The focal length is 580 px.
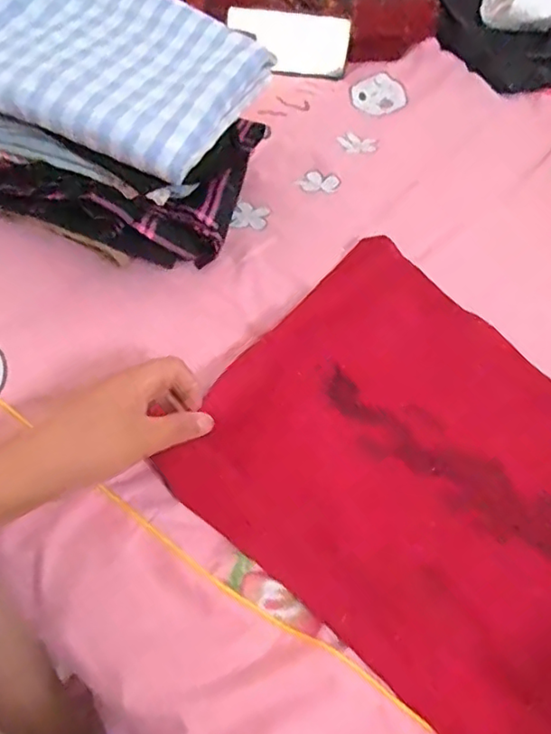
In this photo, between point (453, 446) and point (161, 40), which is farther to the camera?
point (161, 40)

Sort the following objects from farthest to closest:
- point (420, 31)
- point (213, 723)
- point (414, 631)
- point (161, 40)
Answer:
point (420, 31), point (161, 40), point (414, 631), point (213, 723)

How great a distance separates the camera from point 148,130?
0.423 m

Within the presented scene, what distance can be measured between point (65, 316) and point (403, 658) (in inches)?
13.93

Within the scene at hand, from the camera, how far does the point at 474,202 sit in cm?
61.2

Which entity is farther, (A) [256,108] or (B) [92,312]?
(A) [256,108]

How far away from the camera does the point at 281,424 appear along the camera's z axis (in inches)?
16.37

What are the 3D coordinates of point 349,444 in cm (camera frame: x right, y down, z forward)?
(5.3, 5.7, 43.0)

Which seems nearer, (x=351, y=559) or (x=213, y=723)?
(x=213, y=723)

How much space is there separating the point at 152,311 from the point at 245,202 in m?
0.162

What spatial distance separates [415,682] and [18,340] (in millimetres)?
379

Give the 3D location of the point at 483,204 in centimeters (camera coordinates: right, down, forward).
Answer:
(21.2, -16.7, 61.0)

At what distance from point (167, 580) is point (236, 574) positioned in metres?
0.045

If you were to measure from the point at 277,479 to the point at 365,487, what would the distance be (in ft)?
0.215

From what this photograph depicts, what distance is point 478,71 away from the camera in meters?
0.782

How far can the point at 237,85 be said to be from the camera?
467 millimetres

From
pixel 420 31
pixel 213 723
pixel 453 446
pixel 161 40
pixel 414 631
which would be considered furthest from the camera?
pixel 420 31

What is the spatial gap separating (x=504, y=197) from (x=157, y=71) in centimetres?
37.5

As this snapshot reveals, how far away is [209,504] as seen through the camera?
37.4cm

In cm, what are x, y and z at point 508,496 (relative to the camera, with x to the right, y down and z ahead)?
(16.3, 9.1, 41.9)

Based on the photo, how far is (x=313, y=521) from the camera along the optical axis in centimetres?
39.8

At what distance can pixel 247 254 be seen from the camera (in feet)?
1.720

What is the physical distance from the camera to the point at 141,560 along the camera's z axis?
370mm
